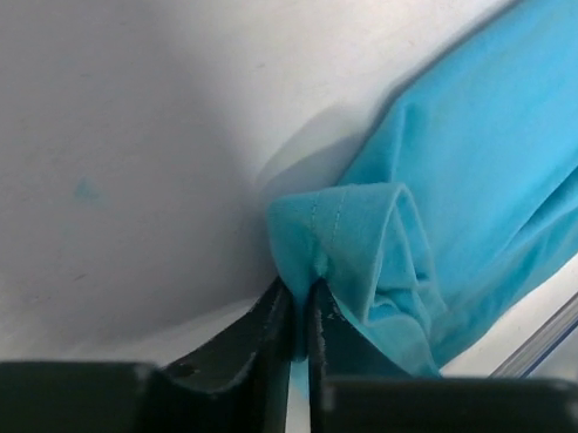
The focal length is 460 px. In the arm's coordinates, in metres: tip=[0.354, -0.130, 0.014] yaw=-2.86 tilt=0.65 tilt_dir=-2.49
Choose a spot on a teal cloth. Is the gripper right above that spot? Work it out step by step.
Teal cloth: at (512, 150)
Spot straight below the gripper: (297, 283)
Error right in the image: about 0.101 m
Error up in the image: about 0.021 m
Image right, in the arm's axes = (cos(yaw), sin(yaw)) = (cos(-2.86), sin(-2.86)) = (-0.961, -0.278)
Image up, in the arm's axes = (-sin(yaw), cos(yaw)) = (0.278, -0.961)
Move = error right * image right + error up * image up = 0.101 * (-0.961, -0.278) + 0.021 * (0.278, -0.961) = (-0.091, -0.048) m
New position = tip + move = (0.354, -0.130) + (-0.091, -0.048) = (0.263, -0.178) m
Distance to move = sqrt((-0.091)^2 + (-0.048)^2) = 0.103 m
Lined up (within 0.02 m)? 0.103 >= 0.02, so no
